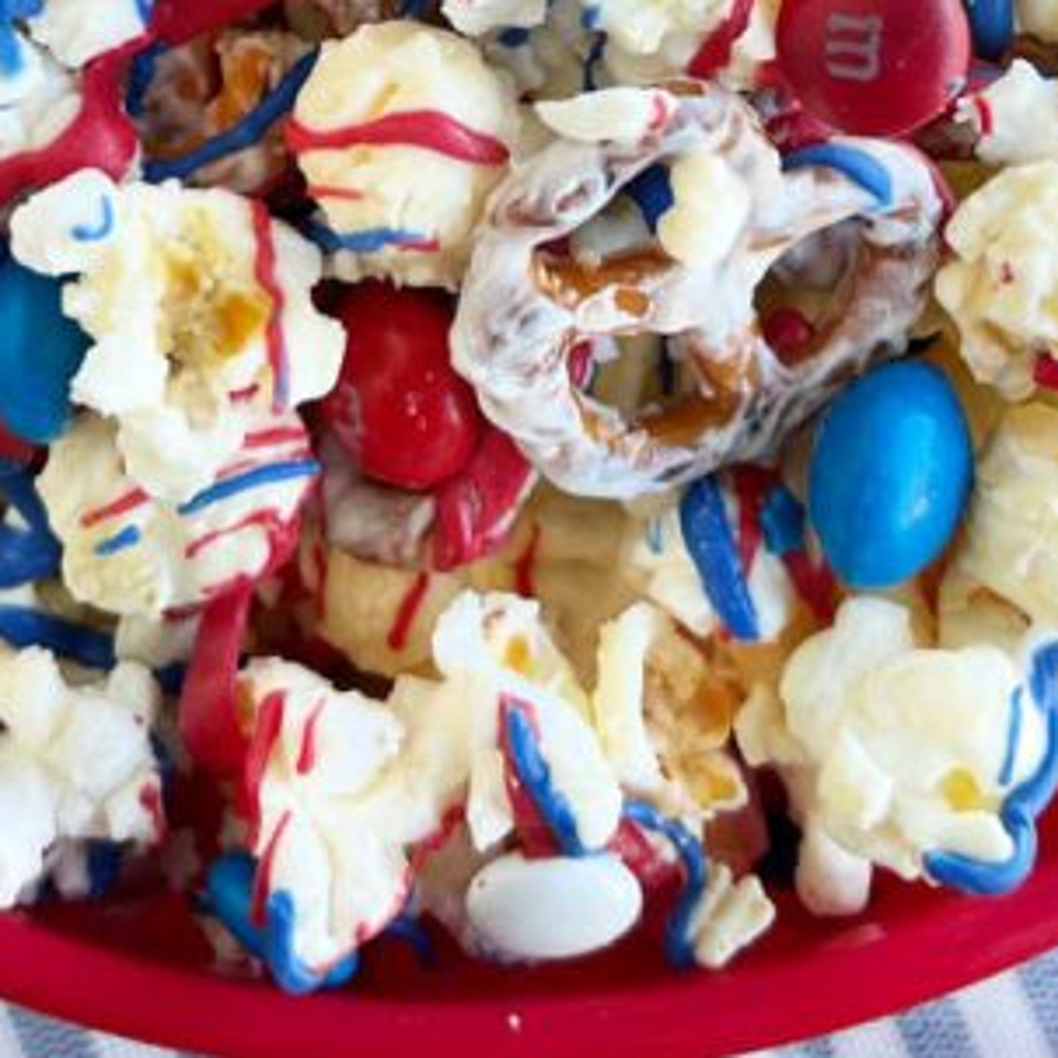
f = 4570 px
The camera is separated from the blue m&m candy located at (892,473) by 10.8 inches.
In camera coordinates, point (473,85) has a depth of 10.7 inches.
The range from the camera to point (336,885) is 10.7 inches.
